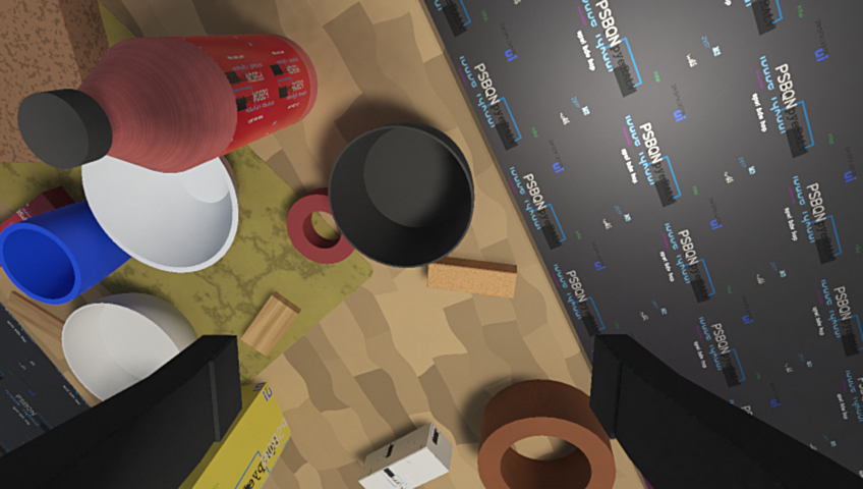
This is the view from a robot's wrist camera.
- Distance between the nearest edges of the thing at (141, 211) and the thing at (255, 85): 0.4 inches
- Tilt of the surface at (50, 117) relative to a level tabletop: 0 deg
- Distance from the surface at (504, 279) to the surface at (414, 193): 3.9 inches
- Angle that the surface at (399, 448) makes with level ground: 90 deg
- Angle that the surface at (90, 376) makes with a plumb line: 7 deg
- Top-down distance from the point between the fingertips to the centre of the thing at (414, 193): 2.3 inches
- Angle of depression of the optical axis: 65 deg
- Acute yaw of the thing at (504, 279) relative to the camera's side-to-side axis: 3 deg
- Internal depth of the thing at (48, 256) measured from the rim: 3.5 inches
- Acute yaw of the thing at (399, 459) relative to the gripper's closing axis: 40 deg
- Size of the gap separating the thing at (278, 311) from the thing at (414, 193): 4.8 inches
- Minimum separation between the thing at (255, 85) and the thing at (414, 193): 1.7 inches
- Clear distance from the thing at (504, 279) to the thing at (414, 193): 0.8 inches
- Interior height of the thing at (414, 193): 2.2 inches
